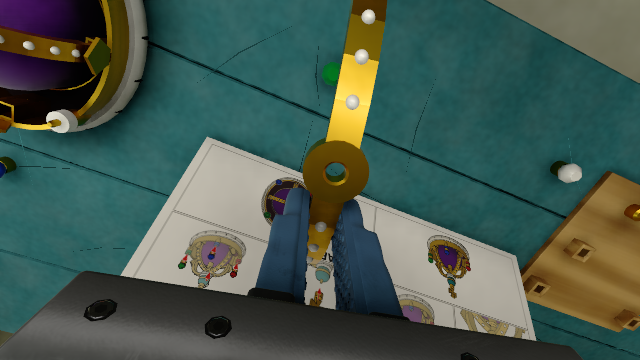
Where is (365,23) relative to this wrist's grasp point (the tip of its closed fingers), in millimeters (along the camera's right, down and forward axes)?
(18, -77, -36)

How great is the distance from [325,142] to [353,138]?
0.038ft

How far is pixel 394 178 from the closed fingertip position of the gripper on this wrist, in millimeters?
218

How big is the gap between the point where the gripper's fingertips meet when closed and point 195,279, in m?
0.153

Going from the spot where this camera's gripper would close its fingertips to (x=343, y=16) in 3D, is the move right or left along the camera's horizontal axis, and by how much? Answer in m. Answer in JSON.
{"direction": "right", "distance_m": 0.022}

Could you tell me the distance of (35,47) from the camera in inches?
8.06

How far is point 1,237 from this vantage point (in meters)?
0.378

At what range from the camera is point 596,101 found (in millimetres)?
317

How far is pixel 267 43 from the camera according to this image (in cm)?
29.1

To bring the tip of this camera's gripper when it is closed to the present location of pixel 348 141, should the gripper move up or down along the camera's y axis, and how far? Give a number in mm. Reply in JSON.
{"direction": "up", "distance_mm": 31}

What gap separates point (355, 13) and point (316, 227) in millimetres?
92

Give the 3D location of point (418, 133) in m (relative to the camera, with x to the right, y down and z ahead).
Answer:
(0.111, -0.052, 0.329)

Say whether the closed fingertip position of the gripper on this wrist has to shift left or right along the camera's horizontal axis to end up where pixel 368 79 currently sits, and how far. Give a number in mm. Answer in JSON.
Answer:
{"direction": "right", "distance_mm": 19}

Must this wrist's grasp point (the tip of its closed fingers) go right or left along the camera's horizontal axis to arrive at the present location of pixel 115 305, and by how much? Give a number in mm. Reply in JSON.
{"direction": "left", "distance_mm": 38}

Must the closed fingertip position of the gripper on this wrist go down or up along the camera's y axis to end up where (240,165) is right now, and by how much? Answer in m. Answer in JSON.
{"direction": "up", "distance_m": 0.031}

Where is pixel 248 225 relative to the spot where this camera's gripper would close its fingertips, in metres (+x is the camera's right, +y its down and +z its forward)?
(-0.070, 0.029, 0.132)

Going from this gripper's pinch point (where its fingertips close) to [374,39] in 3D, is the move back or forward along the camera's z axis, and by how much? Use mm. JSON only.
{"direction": "back", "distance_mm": 36}

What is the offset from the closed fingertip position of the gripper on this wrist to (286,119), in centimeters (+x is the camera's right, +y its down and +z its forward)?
(-3.7, -8.2, 16.9)

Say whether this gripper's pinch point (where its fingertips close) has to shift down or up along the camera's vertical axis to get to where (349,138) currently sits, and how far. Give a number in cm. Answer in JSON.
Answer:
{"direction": "up", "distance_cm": 3.2}
